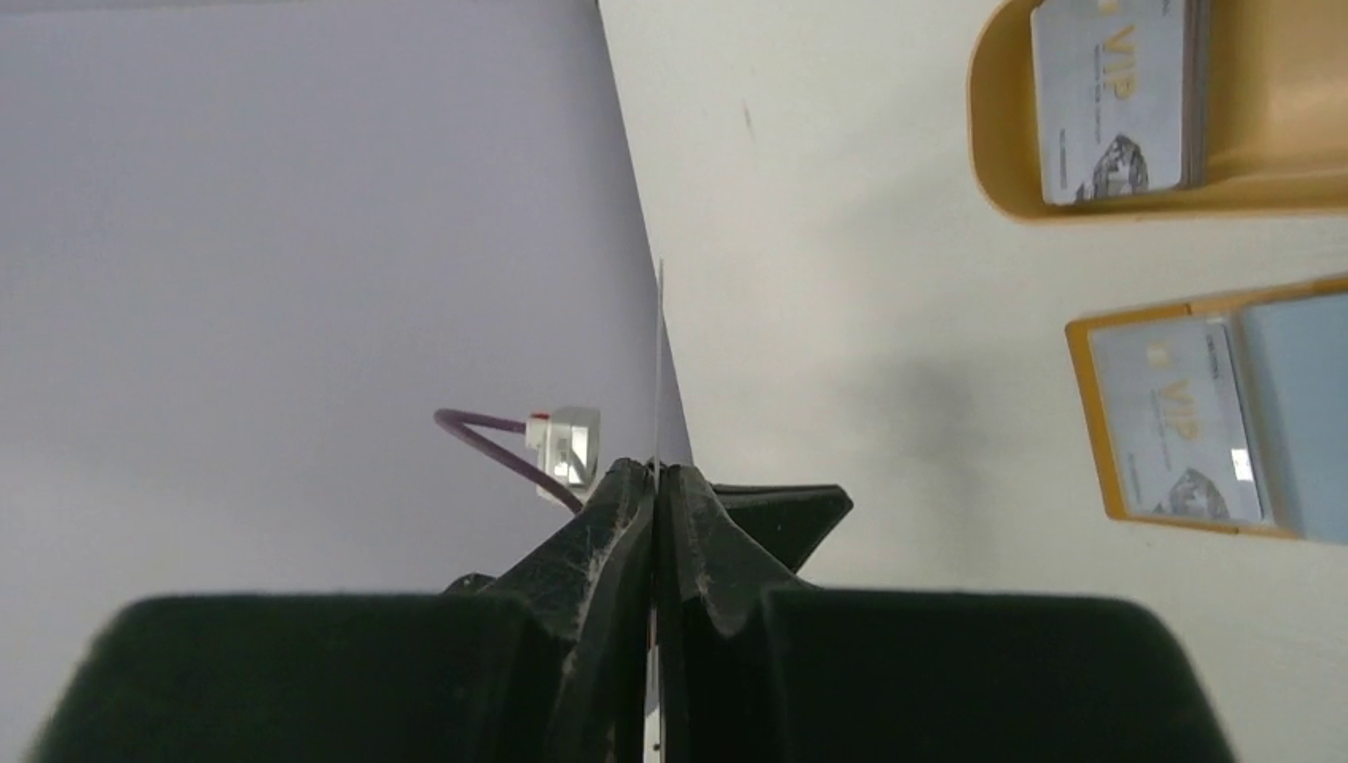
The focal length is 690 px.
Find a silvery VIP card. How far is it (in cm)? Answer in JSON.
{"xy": [1162, 361], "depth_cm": 30.4}
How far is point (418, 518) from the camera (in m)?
0.785
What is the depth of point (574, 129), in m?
0.858
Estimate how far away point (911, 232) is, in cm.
43.7
